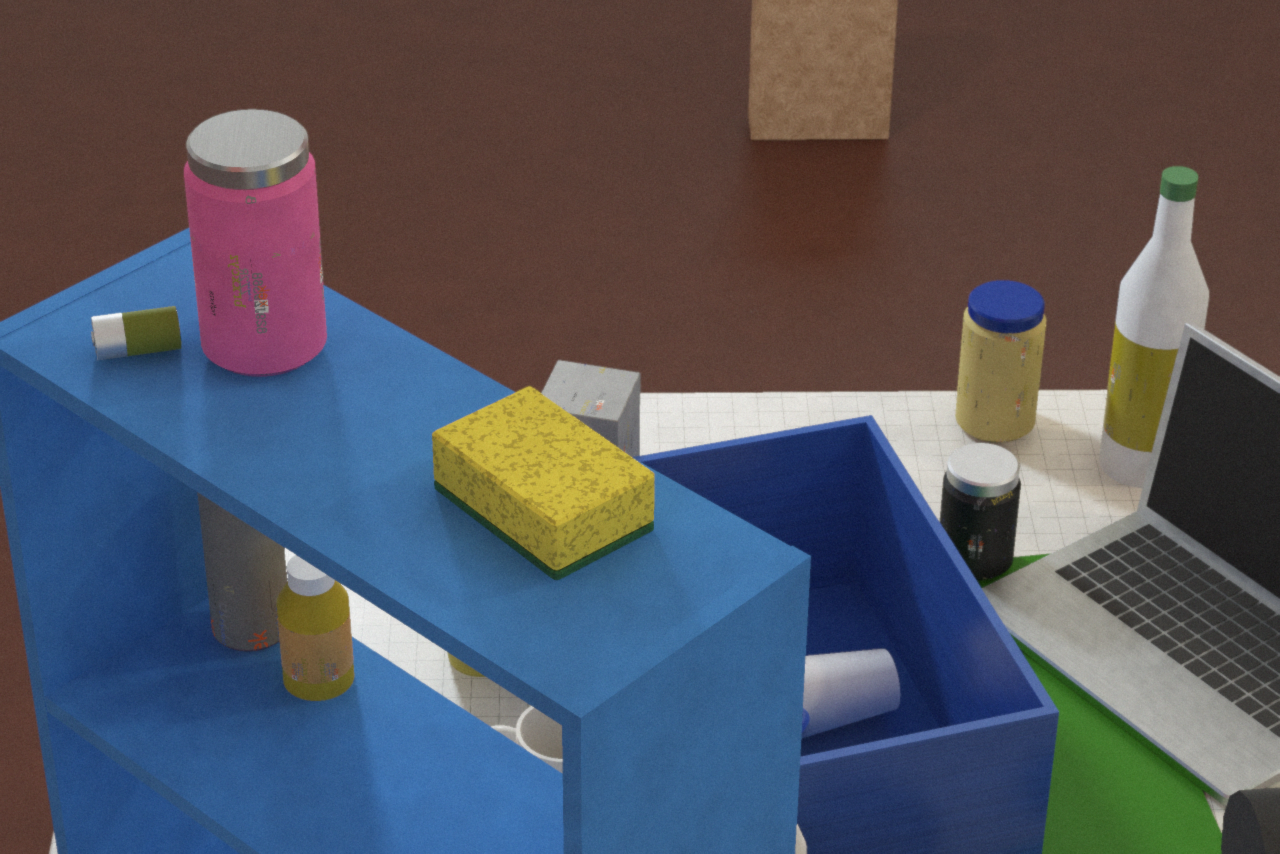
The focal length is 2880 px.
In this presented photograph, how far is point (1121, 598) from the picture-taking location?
2.415 metres

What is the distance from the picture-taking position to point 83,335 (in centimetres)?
173.1

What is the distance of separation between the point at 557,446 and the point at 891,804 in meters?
0.600

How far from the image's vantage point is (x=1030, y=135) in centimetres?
455.4

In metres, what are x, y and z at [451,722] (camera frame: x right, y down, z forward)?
(-0.122, 0.192, 1.870)

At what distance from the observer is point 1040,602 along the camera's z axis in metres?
2.412

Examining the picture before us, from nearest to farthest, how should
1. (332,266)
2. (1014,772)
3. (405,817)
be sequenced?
(405,817) < (1014,772) < (332,266)

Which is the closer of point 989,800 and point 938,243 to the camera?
point 989,800

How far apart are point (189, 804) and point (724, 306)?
241.4cm

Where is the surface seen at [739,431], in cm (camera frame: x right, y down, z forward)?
(9.1, 0.4, 263.1)

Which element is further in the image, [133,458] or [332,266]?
[332,266]

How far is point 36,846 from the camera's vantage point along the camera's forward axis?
128.10 inches

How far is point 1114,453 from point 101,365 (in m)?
1.133

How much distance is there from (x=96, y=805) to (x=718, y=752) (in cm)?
58.1

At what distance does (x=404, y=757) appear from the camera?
1.843m

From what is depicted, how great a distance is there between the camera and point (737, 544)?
157.1 centimetres

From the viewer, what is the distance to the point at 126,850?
2018mm
